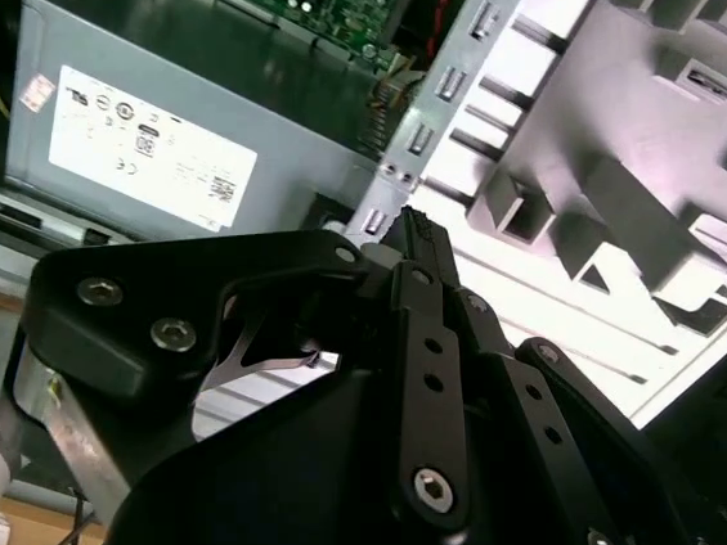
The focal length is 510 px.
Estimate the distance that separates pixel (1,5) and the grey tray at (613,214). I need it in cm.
38.8
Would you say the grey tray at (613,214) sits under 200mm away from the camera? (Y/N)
N
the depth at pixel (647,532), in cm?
8.4
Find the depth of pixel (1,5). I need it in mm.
303
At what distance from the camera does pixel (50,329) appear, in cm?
7.4
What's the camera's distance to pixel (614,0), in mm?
294
